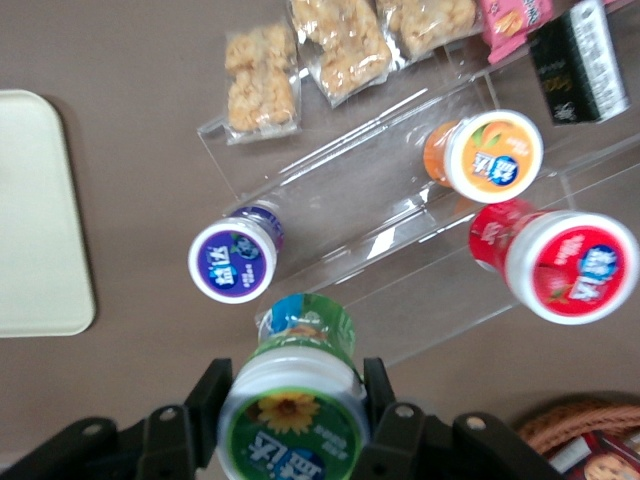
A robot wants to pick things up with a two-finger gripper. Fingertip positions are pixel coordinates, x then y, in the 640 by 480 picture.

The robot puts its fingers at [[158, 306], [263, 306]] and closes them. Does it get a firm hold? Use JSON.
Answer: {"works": false, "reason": "slips"}

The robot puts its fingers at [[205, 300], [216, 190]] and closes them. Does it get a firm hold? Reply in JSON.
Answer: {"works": true}

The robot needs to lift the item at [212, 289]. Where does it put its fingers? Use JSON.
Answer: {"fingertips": [[203, 214], [279, 290]]}

